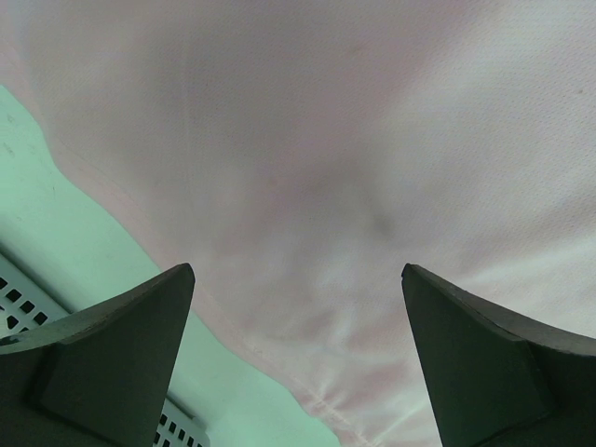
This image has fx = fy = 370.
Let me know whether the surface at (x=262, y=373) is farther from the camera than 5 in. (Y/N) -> Y.
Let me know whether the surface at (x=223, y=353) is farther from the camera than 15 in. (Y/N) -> N.
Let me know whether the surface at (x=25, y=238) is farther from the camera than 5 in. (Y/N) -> Y.
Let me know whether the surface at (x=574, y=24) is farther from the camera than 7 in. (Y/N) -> N.
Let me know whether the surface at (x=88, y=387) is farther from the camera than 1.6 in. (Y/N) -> Y.
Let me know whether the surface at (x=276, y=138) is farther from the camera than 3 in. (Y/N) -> Y.
